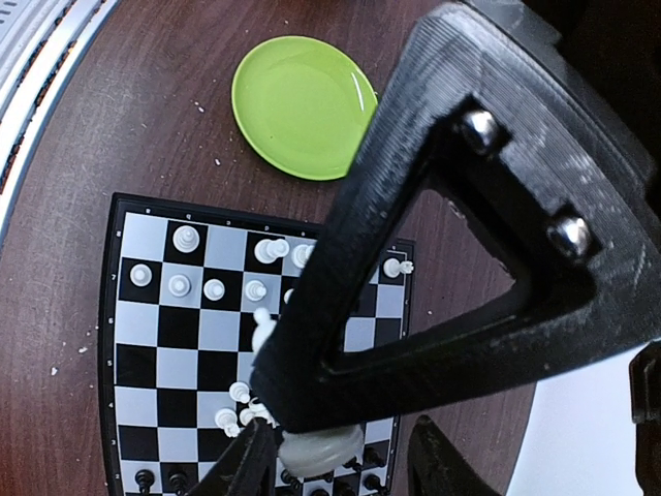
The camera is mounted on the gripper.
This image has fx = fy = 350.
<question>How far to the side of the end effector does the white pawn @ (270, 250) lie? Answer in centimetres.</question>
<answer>Probably 5.2 cm left.</answer>
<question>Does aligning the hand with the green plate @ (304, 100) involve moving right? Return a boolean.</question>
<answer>False</answer>
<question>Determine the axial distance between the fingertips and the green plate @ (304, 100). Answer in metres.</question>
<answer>About 0.281 m along the axis.</answer>
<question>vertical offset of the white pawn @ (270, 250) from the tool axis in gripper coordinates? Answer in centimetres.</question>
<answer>It's 2.1 cm down.</answer>
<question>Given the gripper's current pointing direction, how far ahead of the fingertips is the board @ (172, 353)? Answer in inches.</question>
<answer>4.6 in or so.</answer>
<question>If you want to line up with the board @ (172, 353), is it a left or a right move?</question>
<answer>Left, judging by the image.</answer>
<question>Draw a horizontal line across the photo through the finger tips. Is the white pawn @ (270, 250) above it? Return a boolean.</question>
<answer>True.</answer>
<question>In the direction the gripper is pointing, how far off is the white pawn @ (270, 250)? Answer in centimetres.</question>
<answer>Something like 17.4 cm.</answer>
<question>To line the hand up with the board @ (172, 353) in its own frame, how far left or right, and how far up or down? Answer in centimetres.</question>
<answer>You'd move 12.3 cm left and 8.0 cm down.</answer>
